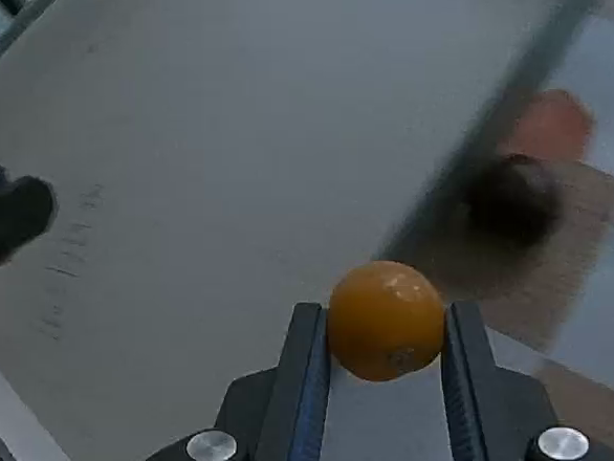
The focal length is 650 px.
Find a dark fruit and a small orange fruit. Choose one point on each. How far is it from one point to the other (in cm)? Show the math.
Dark fruit: pixel (510, 200), depth: about 18.8 cm
Small orange fruit: pixel (382, 309), depth: about 11.3 cm
Gap in the image plane: about 4.1 cm
Depth gap = 18.8 - 11.3 = 7.5 cm
Straight-line distance = sqrt(gap in the image plane^2 + depth gap^2) = sqrt(4.1^2 + 7.5^2) = 8.5 cm
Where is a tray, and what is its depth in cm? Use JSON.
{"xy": [260, 83], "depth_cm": 25.3}
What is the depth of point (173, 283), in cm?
21.3
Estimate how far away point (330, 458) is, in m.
0.176
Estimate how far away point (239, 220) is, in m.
0.221
